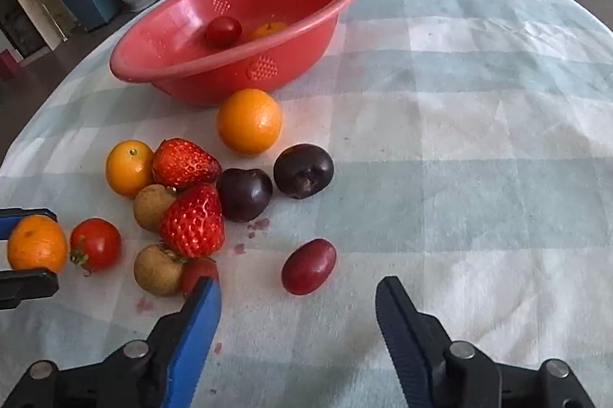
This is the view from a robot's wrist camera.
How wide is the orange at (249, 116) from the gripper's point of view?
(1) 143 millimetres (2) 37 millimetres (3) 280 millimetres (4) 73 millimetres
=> 2
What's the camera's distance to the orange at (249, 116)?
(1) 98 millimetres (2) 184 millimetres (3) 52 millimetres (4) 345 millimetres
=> 2
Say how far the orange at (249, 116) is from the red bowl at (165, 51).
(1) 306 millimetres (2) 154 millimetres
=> 2
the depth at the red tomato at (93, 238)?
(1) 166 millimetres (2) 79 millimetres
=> 1
